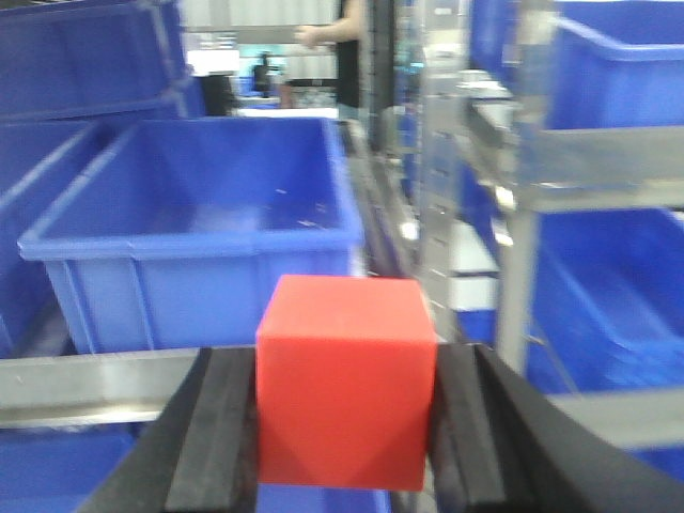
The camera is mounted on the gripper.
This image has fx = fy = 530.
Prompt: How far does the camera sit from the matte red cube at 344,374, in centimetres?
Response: Depth: 9.9 cm.

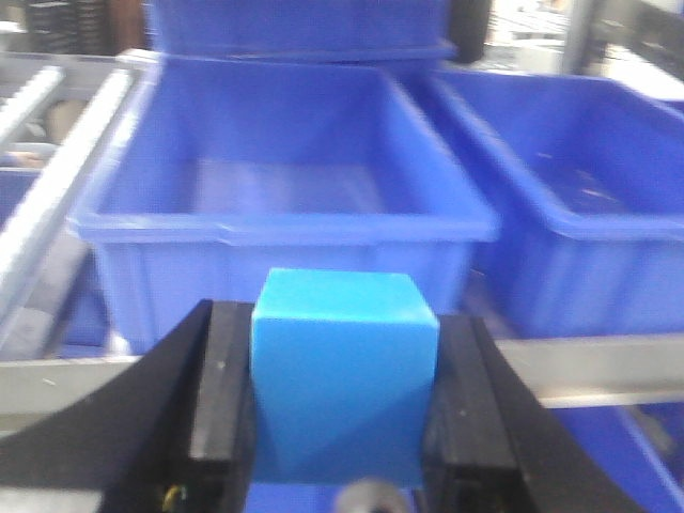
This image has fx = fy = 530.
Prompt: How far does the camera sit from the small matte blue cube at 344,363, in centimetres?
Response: Depth: 9.9 cm.

